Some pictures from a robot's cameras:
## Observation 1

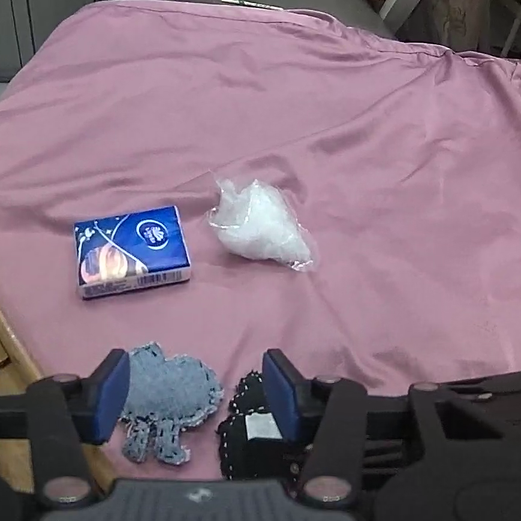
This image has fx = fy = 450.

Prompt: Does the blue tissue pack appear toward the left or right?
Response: left

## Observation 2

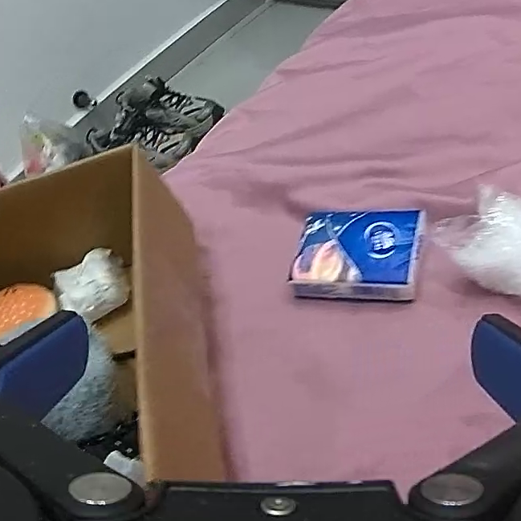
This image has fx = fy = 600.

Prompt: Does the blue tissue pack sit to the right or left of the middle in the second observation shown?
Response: right

